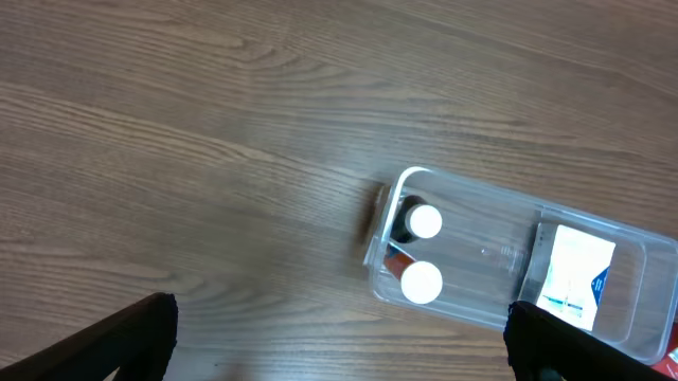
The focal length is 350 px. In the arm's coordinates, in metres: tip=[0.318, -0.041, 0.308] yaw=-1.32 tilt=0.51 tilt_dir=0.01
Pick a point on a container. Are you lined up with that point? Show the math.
Container: pixel (479, 250)
Spot straight below the gripper: (303, 229)
Error right in the image ≈ 0.222 m
Error up in the image ≈ -0.025 m
Image right, in the arm's axes = (cos(yaw), sin(yaw)) = (cos(-1.32), sin(-1.32)) = (0.248, -0.969)
Image up, in the arm's axes = (-sin(yaw), cos(yaw)) = (0.969, 0.248)
Move = error right · image right + error up · image up = 0.222 · (0.248, -0.969) + (-0.025) · (0.969, 0.248) = (0.031, -0.221) m
Target = tip + move = (0.318, -0.041) + (0.031, -0.221) = (0.349, -0.262) m
Length of the move = √(0.031² + (-0.221)²) = 0.223 m
Lined up (within 0.02 m)? 0.223 ≥ 0.02, so no
